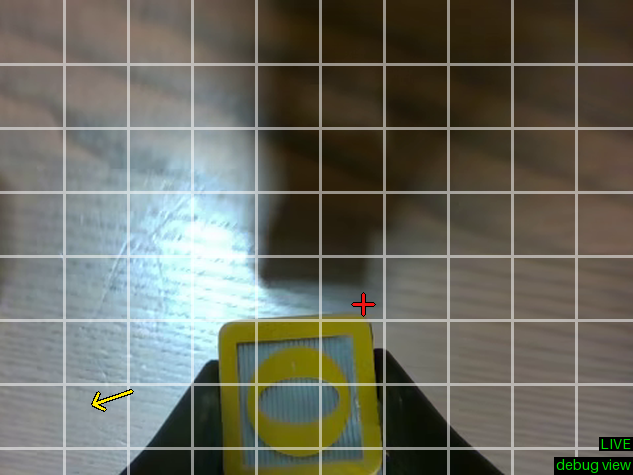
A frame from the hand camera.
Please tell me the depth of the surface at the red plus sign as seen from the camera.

Approx. 5.0 inches

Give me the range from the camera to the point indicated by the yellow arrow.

Approx. 5.6 inches

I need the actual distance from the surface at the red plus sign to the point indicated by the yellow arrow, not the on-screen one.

Approx. 3.9 inches

